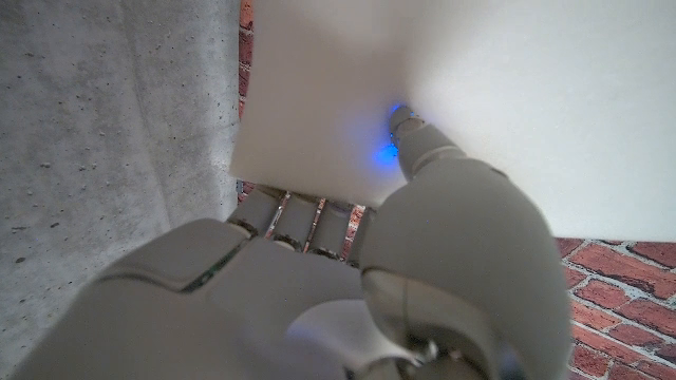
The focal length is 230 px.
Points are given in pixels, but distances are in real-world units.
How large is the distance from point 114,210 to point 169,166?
13.4cm

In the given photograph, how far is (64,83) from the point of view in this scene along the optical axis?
0.345m

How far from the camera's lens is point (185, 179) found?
0.607 meters

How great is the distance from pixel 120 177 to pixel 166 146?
0.106 metres

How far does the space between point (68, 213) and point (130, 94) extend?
0.218 m

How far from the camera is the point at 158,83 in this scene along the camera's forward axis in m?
0.470

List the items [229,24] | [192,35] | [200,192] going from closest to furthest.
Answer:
1. [192,35]
2. [229,24]
3. [200,192]

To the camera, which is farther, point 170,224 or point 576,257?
point 170,224

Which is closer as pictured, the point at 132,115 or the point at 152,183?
the point at 132,115

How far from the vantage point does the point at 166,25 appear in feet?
1.460

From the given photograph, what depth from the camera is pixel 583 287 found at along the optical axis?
487mm

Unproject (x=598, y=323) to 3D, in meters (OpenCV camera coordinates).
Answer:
(0.563, 0.253, 0.515)

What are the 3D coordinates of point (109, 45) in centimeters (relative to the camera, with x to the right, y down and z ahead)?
(-37.5, -22.8, 37.8)

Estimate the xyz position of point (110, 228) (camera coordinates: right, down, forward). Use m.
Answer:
(-0.466, 0.055, 0.471)

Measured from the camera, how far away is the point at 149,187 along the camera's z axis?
522 millimetres

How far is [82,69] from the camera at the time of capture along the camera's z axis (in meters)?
0.358

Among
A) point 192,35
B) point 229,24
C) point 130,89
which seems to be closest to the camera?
point 130,89

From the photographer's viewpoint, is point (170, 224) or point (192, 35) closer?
point (192, 35)

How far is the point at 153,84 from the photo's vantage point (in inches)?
18.12

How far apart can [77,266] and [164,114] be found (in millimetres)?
312

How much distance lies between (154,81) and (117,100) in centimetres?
7.7

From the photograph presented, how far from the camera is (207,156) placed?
0.656m

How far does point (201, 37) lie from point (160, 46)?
10.1cm
